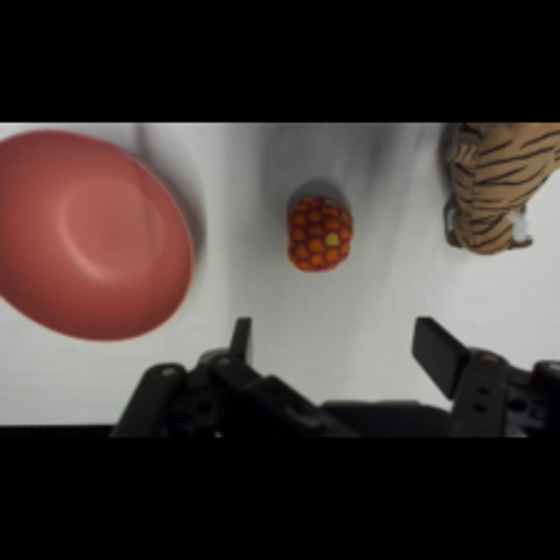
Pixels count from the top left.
distance the pink bowl seen at (91, 236) to the red ball seen at (321, 233):
0.220 meters
the red ball seen at (321, 233) physical width:
0.052 meters
estimated depth of the striped tiger toy seen at (498, 186):
0.224 meters
the white table seen at (376, 288) depth (from camera):
0.324 meters
